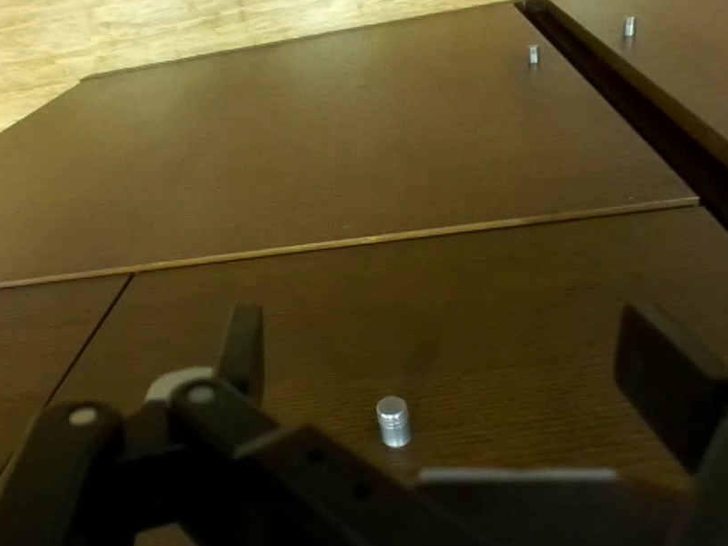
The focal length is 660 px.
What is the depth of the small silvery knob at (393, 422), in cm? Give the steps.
Actual size ≈ 2.1 cm
Edge pixels: (389, 396), (397, 449)
Size in pixels = √((397 − 389)² + (449 − 396)²) = 54 px
Distance from the camera = focal length × actual size ÷ size in pixels = 660 × 2.1 ÷ 54 = 25.7 cm
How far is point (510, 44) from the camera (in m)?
0.766
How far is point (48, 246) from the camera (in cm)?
50.7
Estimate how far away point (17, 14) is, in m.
1.109
